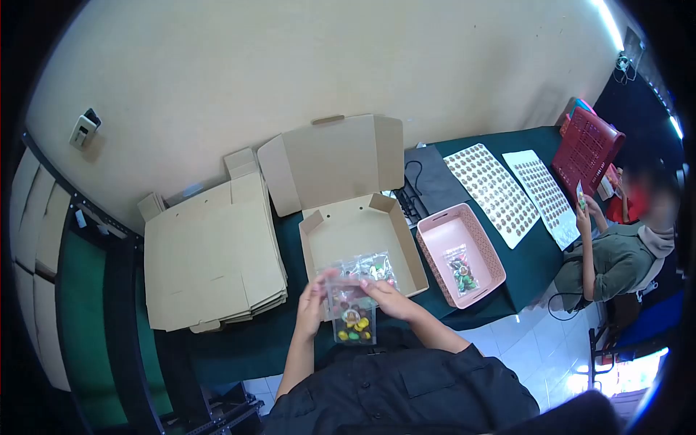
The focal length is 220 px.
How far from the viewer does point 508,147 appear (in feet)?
3.10

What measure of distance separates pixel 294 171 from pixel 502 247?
2.647 ft

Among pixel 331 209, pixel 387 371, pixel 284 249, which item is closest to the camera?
pixel 387 371

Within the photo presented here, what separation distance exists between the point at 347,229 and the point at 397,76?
0.59 m

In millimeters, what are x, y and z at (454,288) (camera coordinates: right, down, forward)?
(335, 221, 649)

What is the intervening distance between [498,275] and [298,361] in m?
0.68

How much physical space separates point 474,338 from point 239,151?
5.777ft

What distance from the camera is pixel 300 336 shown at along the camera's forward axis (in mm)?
378

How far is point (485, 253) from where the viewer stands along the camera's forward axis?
0.69 metres

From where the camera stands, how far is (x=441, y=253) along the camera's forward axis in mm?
709

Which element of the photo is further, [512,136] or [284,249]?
[512,136]

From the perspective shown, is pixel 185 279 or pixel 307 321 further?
pixel 185 279

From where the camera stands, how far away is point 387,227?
79.8cm

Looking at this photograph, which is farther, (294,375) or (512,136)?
(512,136)

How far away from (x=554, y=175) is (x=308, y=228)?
136.8 centimetres

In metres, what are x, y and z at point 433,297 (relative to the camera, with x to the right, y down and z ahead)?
(0.265, 0.248, 0.661)

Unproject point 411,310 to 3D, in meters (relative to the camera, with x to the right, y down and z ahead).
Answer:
(0.109, 0.165, 0.375)

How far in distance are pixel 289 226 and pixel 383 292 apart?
0.48 metres

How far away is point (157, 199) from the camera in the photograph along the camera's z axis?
1.797ft

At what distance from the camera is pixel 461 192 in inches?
31.44

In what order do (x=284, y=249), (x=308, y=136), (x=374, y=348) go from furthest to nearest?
(x=284, y=249), (x=308, y=136), (x=374, y=348)

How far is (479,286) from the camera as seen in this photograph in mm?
656

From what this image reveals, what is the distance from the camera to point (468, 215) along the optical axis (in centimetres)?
73.3
